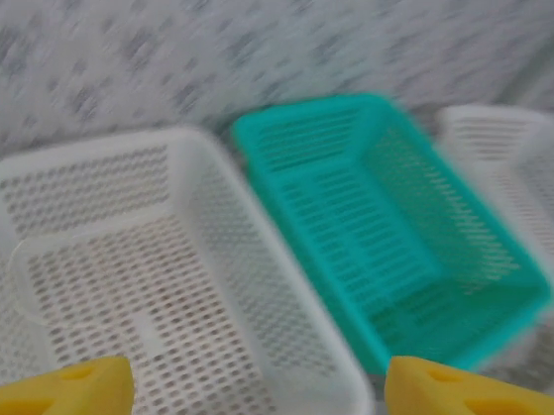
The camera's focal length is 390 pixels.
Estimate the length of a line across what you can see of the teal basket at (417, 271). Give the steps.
Real size ~ 35.7 cm
Edge pixels: (313, 100), (478, 360)
Size in the image = sqrt((478 - 313)**2 + (360 - 100)**2) = 308 px
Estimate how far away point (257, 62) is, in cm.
46.2
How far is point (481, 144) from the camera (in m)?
0.66
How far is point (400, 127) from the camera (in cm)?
54.2
